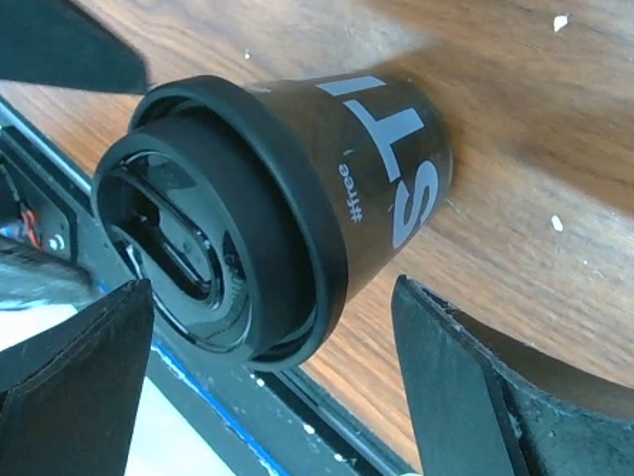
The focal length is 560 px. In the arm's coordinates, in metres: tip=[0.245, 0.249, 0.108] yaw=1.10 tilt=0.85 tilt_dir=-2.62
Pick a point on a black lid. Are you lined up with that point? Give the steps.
Black lid: at (199, 219)
Spot straight below the gripper: (270, 287)
Gap right in the picture ≈ -0.016 m
Gap up in the picture ≈ 0.018 m
Picture right, in the arm's axes = (cos(yaw), sin(yaw)) = (cos(1.10), sin(1.10)) = (0.454, 0.891)
Picture up, in the arm's axes = (-sin(yaw), cos(yaw)) = (-0.891, 0.454)
Move = gap right × picture right + gap up × picture up = -0.016 × (0.454, 0.891) + 0.018 × (-0.891, 0.454) = (-0.023, -0.006) m
Target = tip + move = (0.245, 0.249) + (-0.023, -0.006) = (0.222, 0.243) m
Distance to move = √((-0.023)² + (-0.006)²) = 0.024 m
Lined up (within 0.02 m)? 0.024 ≥ 0.02, so no
